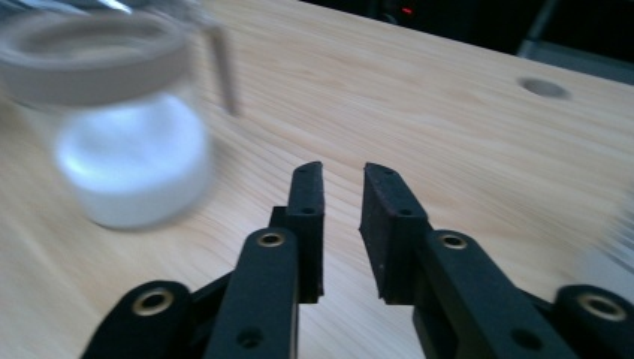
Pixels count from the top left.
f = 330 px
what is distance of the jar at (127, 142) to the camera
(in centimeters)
15.1
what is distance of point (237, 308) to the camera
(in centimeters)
5.3
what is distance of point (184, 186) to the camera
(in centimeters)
17.6
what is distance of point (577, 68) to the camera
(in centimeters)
130.0
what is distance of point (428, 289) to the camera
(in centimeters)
7.2
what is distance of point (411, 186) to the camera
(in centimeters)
21.7
